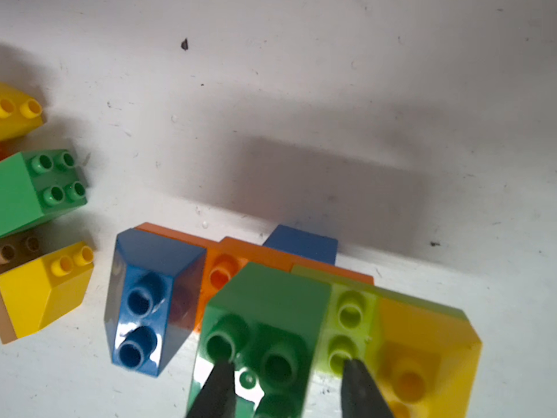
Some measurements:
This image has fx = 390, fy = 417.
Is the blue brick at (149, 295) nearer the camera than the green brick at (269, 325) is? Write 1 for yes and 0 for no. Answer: 0
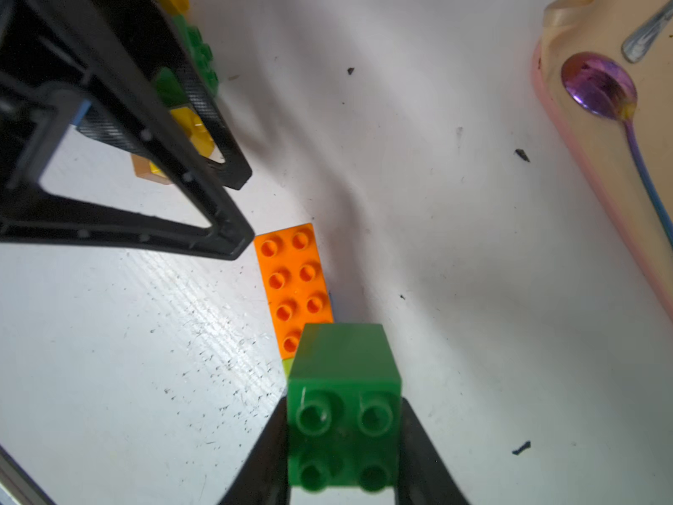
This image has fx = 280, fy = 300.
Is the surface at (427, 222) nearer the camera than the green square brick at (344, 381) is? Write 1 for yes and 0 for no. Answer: 0
